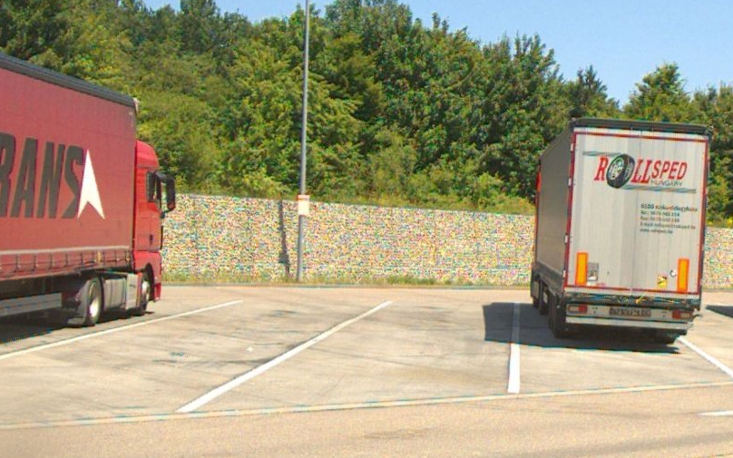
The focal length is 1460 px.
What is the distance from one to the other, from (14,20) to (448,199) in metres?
17.6

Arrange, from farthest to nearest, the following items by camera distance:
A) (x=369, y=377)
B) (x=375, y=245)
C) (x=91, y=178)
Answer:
(x=375, y=245) → (x=91, y=178) → (x=369, y=377)

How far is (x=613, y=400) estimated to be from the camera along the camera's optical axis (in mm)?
17922

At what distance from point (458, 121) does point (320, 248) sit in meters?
10.2

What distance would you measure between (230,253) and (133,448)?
3528cm

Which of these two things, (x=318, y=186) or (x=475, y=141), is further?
(x=475, y=141)

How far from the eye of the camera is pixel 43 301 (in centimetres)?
2401

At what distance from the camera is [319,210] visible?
1972 inches

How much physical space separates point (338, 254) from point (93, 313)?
78.0ft

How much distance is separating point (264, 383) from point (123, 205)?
10246 mm

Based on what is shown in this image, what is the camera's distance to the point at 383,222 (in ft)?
170

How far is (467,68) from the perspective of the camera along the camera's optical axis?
196ft

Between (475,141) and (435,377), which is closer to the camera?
(435,377)

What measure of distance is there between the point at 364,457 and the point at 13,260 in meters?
11.9

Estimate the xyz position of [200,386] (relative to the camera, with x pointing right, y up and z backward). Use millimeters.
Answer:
(-2010, -1839, -18184)

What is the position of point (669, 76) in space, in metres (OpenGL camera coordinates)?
(14.48, 7.01, -69.25)

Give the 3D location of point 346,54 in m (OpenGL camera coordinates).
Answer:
(-0.71, 6.30, -56.35)

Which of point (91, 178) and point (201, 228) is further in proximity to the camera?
point (201, 228)

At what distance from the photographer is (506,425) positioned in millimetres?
14476

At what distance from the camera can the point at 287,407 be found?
1659 centimetres

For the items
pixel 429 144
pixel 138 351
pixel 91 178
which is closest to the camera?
pixel 138 351

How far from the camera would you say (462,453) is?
39.5ft

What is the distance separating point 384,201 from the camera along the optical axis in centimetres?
5306
